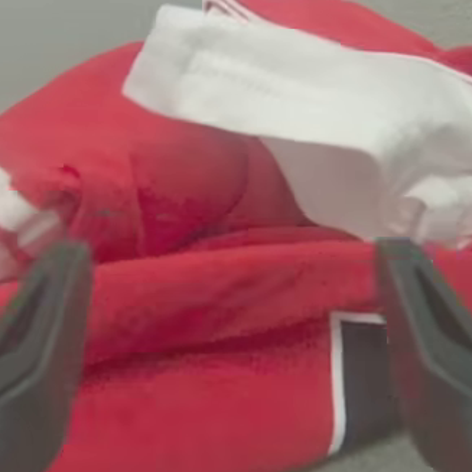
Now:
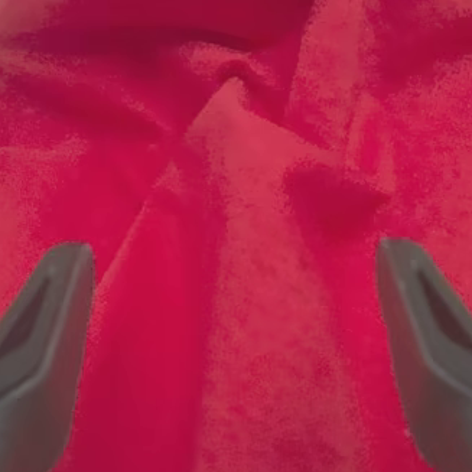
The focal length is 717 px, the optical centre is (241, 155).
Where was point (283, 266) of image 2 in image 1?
out of view
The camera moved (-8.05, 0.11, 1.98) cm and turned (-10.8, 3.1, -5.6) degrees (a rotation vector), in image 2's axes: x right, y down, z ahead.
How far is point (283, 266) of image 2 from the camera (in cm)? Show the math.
In image 1: out of view, so can't triangulate
Depth: about 13.3 cm
